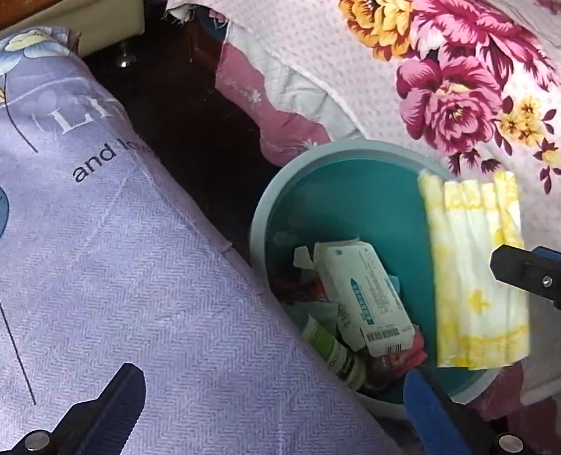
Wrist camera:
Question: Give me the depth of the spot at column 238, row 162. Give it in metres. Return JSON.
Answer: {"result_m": 0.904}

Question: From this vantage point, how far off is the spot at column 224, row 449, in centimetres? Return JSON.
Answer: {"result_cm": 12.9}

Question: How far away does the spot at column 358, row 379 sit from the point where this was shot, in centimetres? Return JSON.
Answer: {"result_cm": 31.5}

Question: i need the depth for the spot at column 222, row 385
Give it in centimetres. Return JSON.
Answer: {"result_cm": 14.4}

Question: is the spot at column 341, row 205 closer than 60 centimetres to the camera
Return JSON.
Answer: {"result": true}

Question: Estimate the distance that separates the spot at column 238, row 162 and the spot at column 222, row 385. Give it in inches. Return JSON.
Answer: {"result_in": 31.5}

